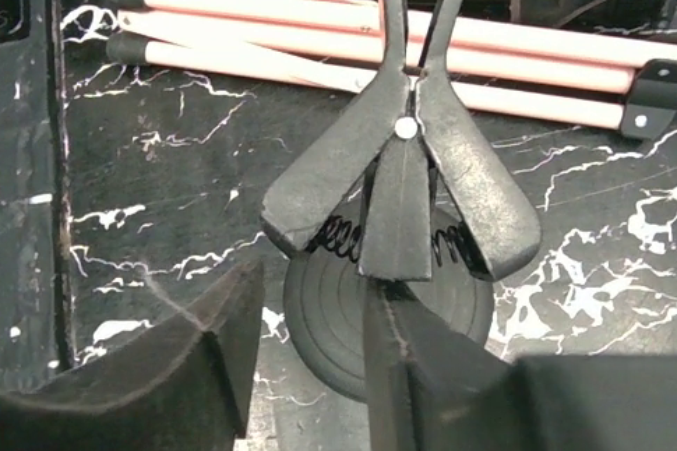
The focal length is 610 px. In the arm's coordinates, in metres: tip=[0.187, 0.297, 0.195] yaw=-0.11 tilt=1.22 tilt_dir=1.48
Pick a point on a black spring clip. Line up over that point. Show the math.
Black spring clip: at (418, 138)
Spot straight below the gripper: (308, 272)
Gap right in the picture ≈ 0.025 m
Gap up in the picture ≈ 0.014 m
Picture right, in the arm's axes = (cos(yaw), sin(yaw)) = (cos(-0.11), sin(-0.11)) = (0.994, -0.110)
Picture up, in the arm's axes = (-sin(yaw), cos(yaw)) = (0.110, 0.994)
Move = gap right × picture right + gap up × picture up = 0.025 × (0.994, -0.110) + 0.014 × (0.110, 0.994) = (0.026, 0.011) m
Target = tip + move = (0.187, 0.297) + (0.026, 0.011) = (0.213, 0.308) m
Distance to move = √(0.026² + 0.011²) = 0.028 m
Lined up before moving (within 0.02 m)? 0.028 ≥ 0.02, so no
